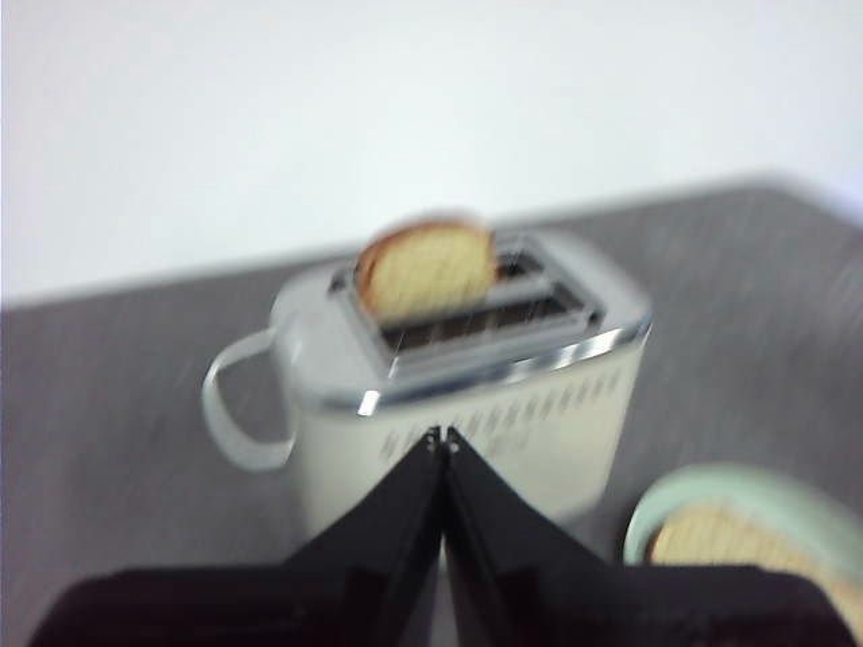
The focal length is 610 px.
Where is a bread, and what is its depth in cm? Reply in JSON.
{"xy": [433, 266], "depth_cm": 43.3}
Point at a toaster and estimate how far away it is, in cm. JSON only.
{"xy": [529, 370], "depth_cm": 37.4}
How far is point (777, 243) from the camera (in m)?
0.892
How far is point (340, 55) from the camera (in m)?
0.731
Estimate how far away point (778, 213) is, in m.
0.972
